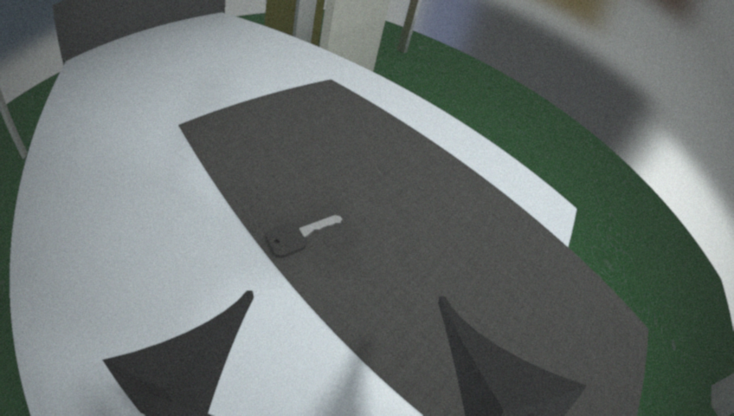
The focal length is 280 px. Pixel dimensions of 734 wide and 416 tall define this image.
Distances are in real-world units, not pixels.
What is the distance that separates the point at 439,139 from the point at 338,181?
15.6 centimetres

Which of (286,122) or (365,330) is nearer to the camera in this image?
(365,330)

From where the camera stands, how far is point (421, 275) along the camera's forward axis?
0.629 ft

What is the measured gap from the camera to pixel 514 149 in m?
1.854

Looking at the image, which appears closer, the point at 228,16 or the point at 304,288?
the point at 304,288

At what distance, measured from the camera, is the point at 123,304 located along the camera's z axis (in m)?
0.125

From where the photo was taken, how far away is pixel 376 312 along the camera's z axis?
0.167m

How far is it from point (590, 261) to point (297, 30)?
2685 mm

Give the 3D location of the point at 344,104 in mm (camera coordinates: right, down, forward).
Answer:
(-29, -132, 336)

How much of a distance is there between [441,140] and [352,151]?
12.2cm

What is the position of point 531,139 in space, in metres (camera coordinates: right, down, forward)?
(1.440, -0.604, 2.094)

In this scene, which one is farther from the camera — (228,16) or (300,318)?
(228,16)

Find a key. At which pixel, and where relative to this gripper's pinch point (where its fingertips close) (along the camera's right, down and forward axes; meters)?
(295,236), offset (-0.039, -0.023, 0.065)

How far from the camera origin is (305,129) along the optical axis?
0.282 meters

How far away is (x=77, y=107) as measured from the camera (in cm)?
24.6

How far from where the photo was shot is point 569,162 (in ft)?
6.636

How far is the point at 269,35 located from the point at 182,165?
1.532 feet

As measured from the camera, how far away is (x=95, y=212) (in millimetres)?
158
